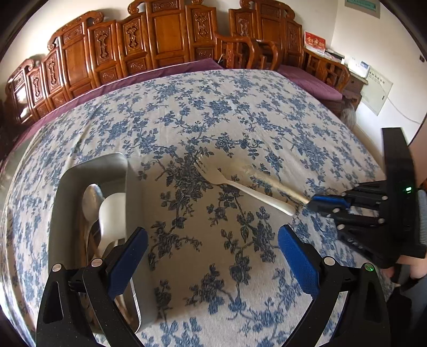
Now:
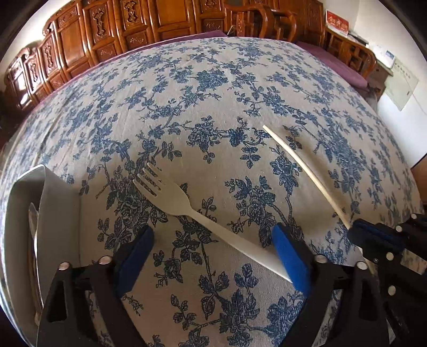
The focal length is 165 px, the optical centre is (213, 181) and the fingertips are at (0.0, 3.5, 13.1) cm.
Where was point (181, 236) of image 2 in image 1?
[222, 194]
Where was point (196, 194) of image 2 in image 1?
[227, 173]
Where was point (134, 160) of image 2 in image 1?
[182, 157]
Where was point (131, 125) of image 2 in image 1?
[172, 136]
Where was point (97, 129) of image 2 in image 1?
[141, 138]
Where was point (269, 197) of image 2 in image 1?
[267, 173]
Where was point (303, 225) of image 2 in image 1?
[289, 187]
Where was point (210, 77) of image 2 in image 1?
[219, 106]
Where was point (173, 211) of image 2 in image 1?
[216, 181]
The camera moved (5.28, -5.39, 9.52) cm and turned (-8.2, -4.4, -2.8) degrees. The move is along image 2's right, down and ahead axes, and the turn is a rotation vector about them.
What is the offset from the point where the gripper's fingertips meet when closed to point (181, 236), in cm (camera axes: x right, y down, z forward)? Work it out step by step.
In image 1: (222, 194)
Lens distortion: small
With the camera's turn undone = (222, 194) rotated by (8.2, 4.4, 2.8) degrees = (235, 171)
Disparity in y = 171 - 236 = -65 px
Pixels from centre = 171 - 181 = -10 px
Depth = (focal length · move down - pixels from centre · move ahead) / disparity = (165 · (-5.39) - (-10) · 9.52) / (-65) = (-889.35 - (-95.2)) / (-65) = -794.15 / (-65) = 12.2 cm
Right of the camera ≈ -2.5 cm
Down from the camera ≈ 4.3 cm
From the fingertips = (right, down, depth) - fingertips = (-2.5, 4.3, 12.2) - (0.0, 3.5, 13.1) = (-2.5, 0.8, -0.9) cm
Would the fingertips close on that exact spot? maybe
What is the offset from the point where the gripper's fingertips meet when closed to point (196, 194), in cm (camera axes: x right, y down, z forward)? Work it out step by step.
In image 1: (227, 173)
Lens distortion: small
With the camera's turn undone = (227, 173) rotated by (8.2, 4.4, 2.8) degrees = (241, 150)
Disparity in x = 241 - 196 = 45 px
Pixels from centre = 241 - 213 = 28 px
Depth = (focal length · move right - pixels from centre · move ahead) / disparity = (165 · 5.28 - 28 · 9.52) / 45 = (871.2 - 266.56) / 45 = 604.64 / 45 = 13.4 cm
Right of the camera = (x - centre x) · depth / focal length = (196 - 213) · 13.4 / 165 = -1.4 cm
Down from the camera = (y - centre y) · depth / focal length = (194 - 181) · 13.4 / 165 = 1.1 cm
From the fingertips = (right, down, depth) - fingertips = (-1.4, 1.1, 13.4) - (0.0, 3.5, 13.1) = (-1.4, -2.4, 0.3) cm
Would the fingertips close on that exact spot? no
